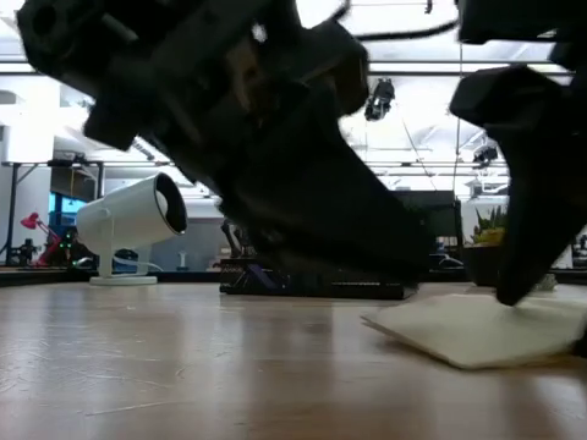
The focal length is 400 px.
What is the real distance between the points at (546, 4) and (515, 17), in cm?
0.8
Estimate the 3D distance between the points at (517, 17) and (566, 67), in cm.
6.6
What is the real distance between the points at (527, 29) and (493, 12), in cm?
2.3
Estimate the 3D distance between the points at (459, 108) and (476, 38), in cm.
6.5
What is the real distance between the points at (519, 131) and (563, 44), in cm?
3.3
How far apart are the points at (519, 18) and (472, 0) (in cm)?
2.6
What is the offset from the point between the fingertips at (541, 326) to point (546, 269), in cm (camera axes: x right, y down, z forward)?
1.3, -2.0, 1.8
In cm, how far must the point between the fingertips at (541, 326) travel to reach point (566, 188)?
5.9
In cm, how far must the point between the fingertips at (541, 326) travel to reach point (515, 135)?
7.6
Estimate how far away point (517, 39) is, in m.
0.143
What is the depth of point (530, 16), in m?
0.103
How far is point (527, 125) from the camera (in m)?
0.167
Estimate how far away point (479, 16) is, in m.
0.122
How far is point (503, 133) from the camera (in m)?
0.169
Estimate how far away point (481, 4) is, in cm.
12.2
